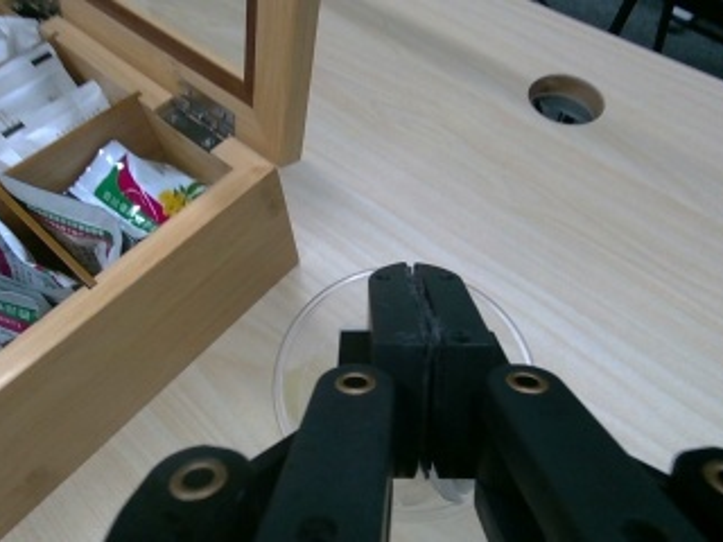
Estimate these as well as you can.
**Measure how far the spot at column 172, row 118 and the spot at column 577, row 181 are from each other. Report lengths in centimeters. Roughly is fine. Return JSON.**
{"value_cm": 22}

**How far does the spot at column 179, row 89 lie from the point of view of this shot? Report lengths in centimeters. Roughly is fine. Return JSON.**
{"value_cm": 22}

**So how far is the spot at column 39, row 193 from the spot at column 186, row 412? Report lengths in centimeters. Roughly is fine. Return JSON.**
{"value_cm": 11}

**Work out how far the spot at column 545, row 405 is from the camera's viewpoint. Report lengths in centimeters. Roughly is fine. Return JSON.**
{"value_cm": 6}

